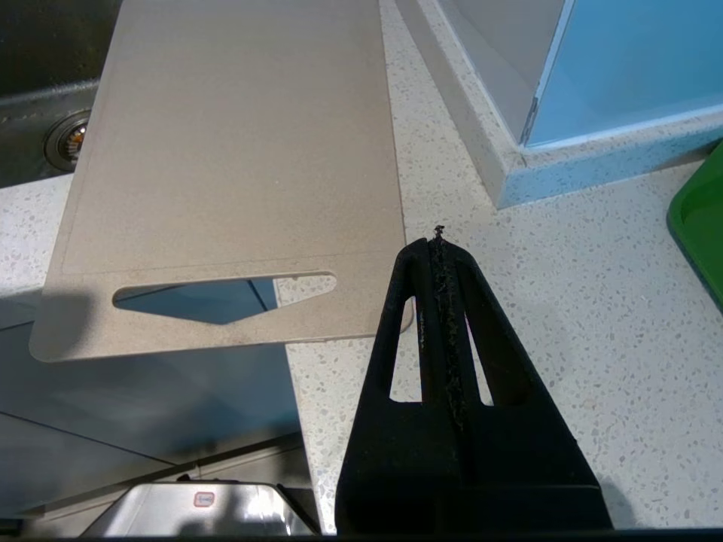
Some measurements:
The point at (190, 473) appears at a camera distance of 1067 mm.
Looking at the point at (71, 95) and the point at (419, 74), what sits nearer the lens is the point at (419, 74).
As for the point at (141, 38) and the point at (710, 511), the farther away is the point at (141, 38).
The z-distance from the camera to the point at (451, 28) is 374 mm.
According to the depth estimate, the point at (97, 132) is 426 mm from the camera.
